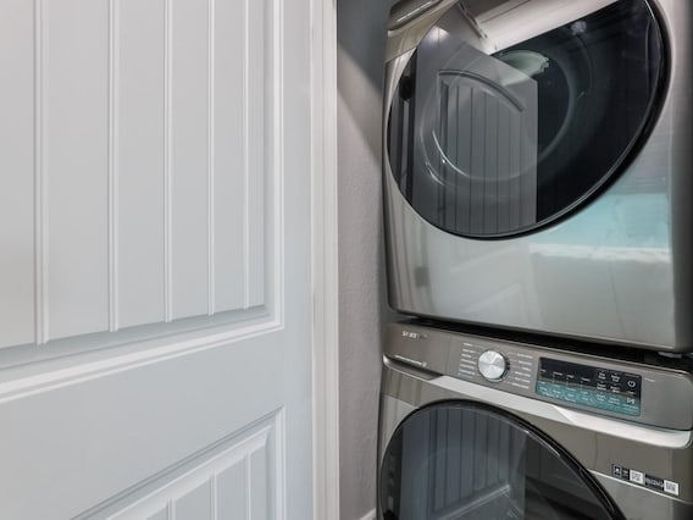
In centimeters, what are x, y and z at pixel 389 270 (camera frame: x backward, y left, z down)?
(-102, -12, 3)

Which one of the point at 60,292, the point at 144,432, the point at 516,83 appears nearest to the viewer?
the point at 60,292

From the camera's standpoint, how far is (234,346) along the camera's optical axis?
0.76 meters

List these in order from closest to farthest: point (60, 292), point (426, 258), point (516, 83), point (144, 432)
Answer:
1. point (60, 292)
2. point (144, 432)
3. point (516, 83)
4. point (426, 258)

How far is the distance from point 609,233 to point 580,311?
0.15 meters

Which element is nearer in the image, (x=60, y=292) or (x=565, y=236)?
(x=60, y=292)

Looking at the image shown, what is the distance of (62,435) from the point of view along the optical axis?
497 mm

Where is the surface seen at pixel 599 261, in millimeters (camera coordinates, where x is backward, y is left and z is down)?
(-658, -447, 3)

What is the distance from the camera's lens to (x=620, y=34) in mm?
635

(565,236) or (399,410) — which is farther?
(399,410)

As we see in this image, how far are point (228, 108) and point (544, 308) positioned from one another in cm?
73

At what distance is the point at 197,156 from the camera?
683mm

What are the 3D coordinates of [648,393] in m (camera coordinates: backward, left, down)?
(-0.61, -0.50, 0.22)

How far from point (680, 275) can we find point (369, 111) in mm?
947

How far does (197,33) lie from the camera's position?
0.68m

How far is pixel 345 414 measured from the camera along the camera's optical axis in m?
1.17

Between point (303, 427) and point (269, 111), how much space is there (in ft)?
2.49

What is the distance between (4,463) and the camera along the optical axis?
1.47ft

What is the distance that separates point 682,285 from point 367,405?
92 cm

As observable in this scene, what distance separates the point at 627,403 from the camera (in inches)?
24.9

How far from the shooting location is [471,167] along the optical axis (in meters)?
0.85

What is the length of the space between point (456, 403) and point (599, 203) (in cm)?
50

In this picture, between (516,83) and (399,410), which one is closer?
(516,83)
